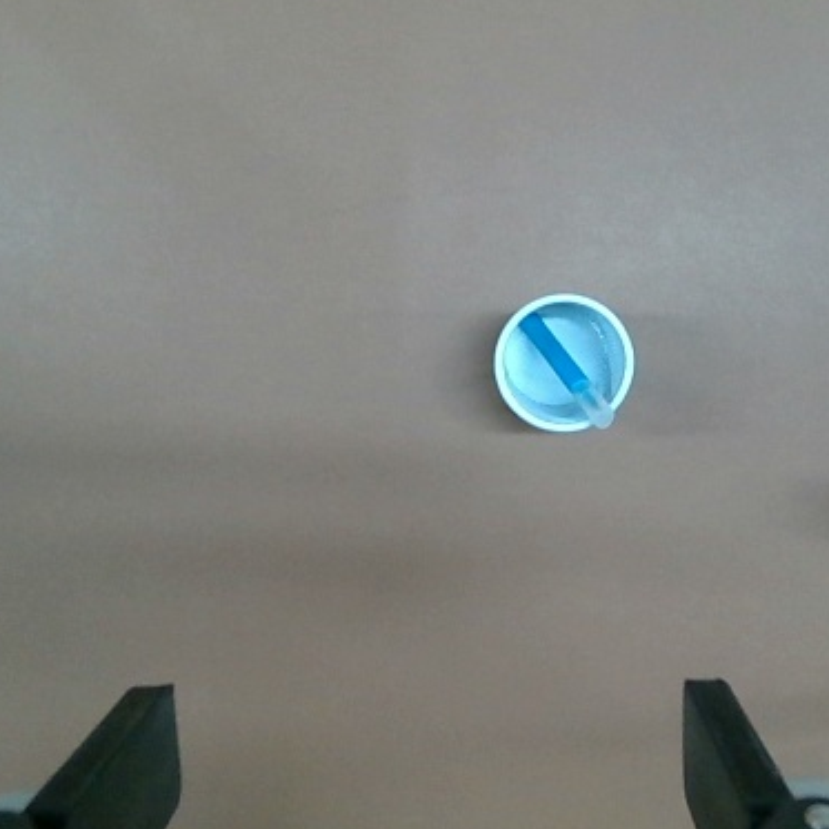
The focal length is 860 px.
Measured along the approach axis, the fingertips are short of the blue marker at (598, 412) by 0.397 m.
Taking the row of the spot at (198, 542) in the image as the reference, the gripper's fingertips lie below it.
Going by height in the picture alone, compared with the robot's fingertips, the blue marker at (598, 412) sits higher.
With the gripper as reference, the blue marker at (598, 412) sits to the right.
